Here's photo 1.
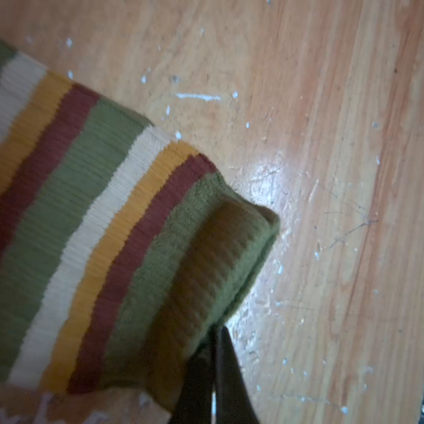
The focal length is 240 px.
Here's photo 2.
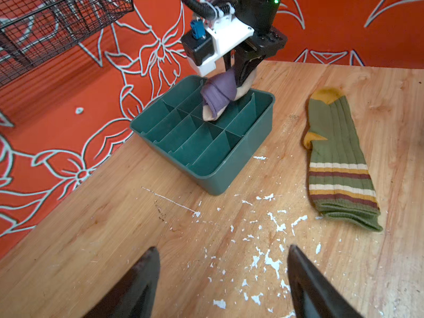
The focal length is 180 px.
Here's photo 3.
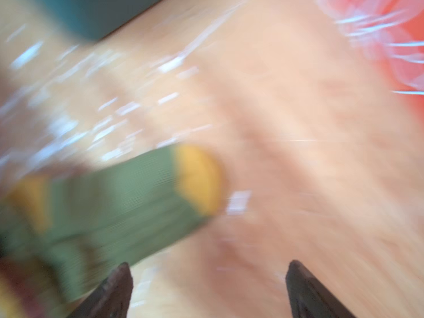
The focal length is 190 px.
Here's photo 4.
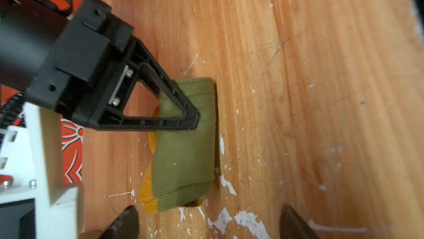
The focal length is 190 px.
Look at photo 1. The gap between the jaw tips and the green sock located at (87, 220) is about 2.6 inches.
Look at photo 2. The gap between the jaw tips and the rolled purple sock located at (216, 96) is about 10.6 inches.
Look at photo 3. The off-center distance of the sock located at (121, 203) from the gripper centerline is 3.3 inches left.
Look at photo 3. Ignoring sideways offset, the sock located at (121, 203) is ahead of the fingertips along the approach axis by 3.5 inches.
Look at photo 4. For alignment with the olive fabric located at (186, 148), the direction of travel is left.
